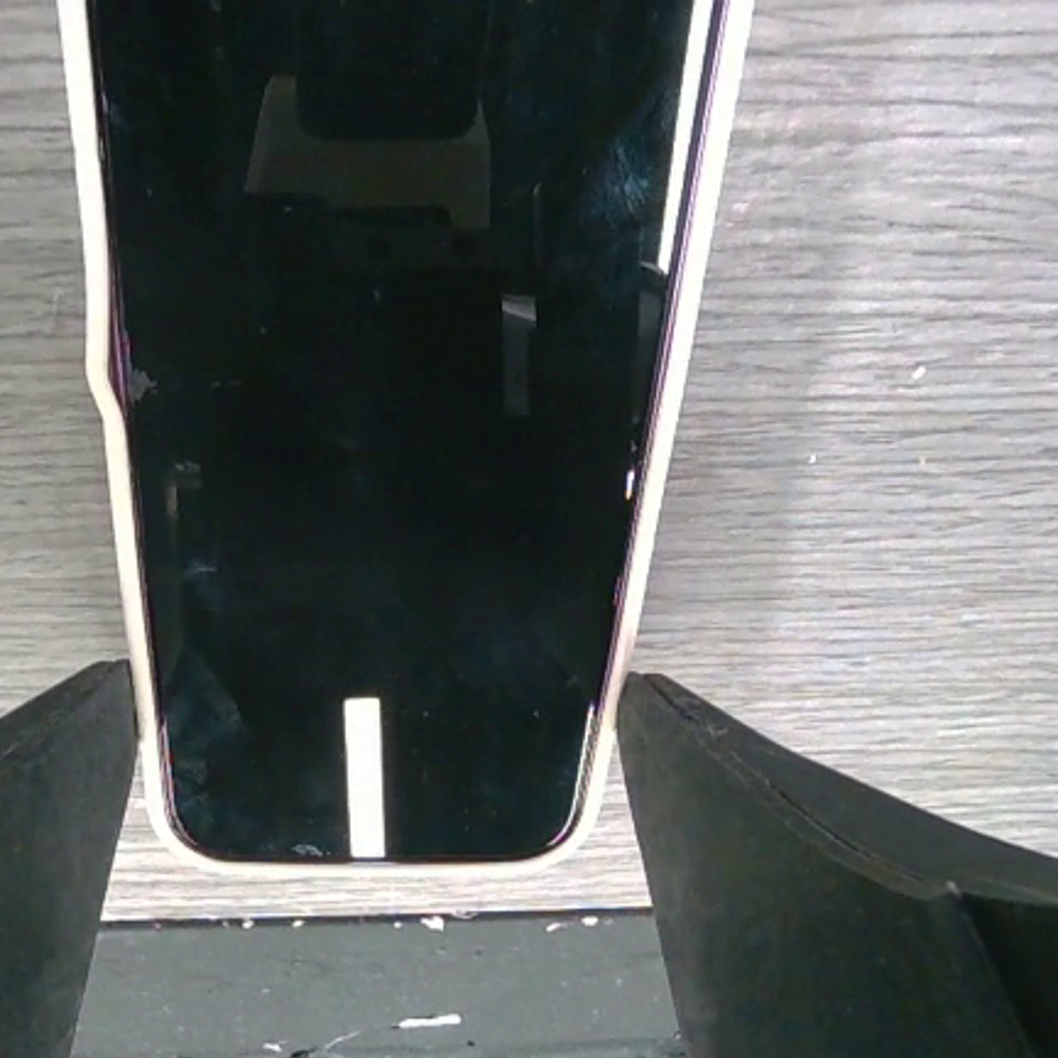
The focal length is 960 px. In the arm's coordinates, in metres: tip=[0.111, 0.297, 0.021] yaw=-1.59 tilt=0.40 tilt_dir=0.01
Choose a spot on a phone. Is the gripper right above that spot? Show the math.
Phone: at (397, 233)
Going straight down, the gripper lands at: (375, 698)
Gap right in the picture ≈ 0.003 m
Gap up in the picture ≈ 0.069 m
Picture right, in the arm's axes = (cos(yaw), sin(yaw)) = (cos(-1.59), sin(-1.59)) = (-0.019, -1.000)
Picture up, in the arm's axes = (-sin(yaw), cos(yaw)) = (1.000, -0.019)
Move = gap right × picture right + gap up × picture up = 0.003 × (-0.019, -1.000) + 0.069 × (1.000, -0.019) = (0.069, -0.004) m
Target = tip + move = (0.111, 0.297) + (0.069, -0.004) = (0.180, 0.293) m
Length of the move = √(0.069² + (-0.004)²) = 0.069 m
Lined up (within 0.02 m)? 0.069 ≥ 0.02, so no
